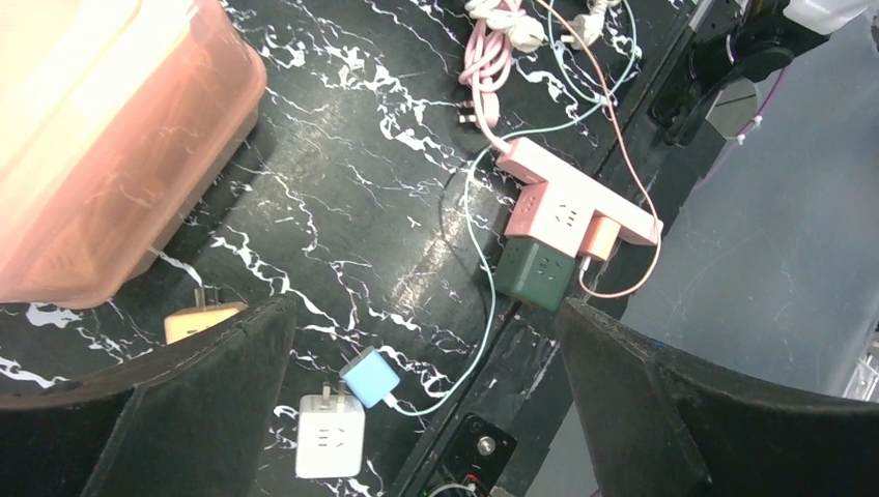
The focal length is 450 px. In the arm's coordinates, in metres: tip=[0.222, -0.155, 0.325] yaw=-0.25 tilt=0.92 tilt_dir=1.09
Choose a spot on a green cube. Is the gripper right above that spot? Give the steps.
Green cube: at (535, 269)
Where the gripper would land: (339, 273)
Error right in the picture: about 0.177 m
Error up in the picture: about 0.004 m
Picture right, in the arm's axes = (cos(yaw), sin(yaw)) = (cos(-0.25), sin(-0.25)) = (0.969, -0.247)
Picture up, in the arm's axes = (-sin(yaw), cos(yaw)) = (0.247, 0.969)
Move = error right * picture right + error up * picture up = 0.177 * (0.969, -0.247) + 0.004 * (0.247, 0.969) = (0.173, -0.040) m
New position = tip + move = (0.222, -0.155) + (0.173, -0.040) = (0.395, -0.195) m
Length of the move = sqrt(0.173^2 + (-0.040)^2) = 0.178 m
Lined up (within 0.02 m)? 0.178 >= 0.02, so no
